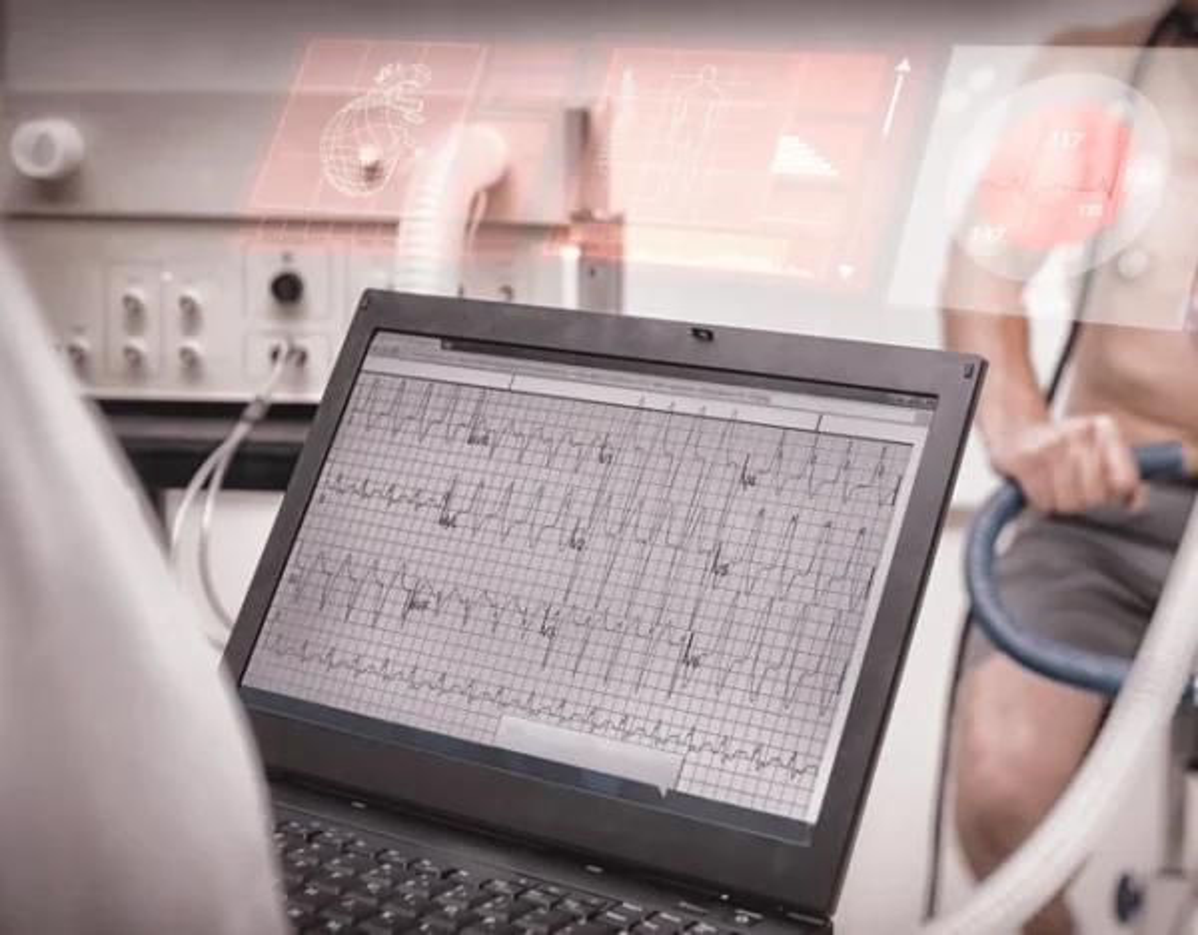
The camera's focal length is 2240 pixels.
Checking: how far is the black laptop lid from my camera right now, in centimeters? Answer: 113.5
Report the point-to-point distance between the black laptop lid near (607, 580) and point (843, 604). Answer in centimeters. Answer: 12.6
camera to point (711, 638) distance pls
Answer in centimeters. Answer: 110.1
